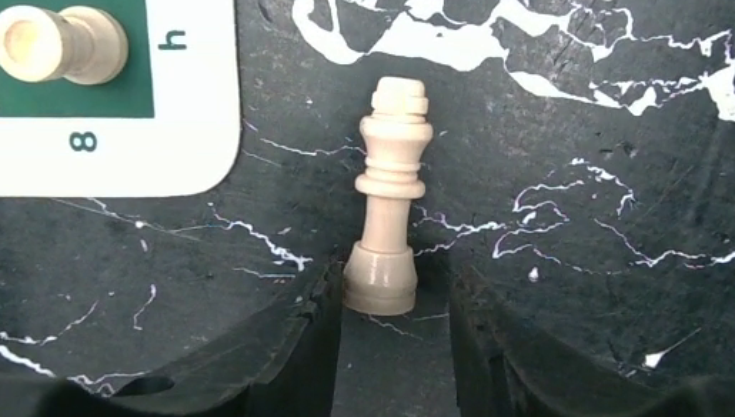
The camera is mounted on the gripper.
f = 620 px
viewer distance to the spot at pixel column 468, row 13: 14cm
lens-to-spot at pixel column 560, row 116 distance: 15cm
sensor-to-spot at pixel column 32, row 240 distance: 16cm
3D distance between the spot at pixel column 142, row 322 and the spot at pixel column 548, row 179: 11cm
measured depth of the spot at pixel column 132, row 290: 16cm
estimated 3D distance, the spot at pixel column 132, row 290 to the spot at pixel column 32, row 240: 3cm
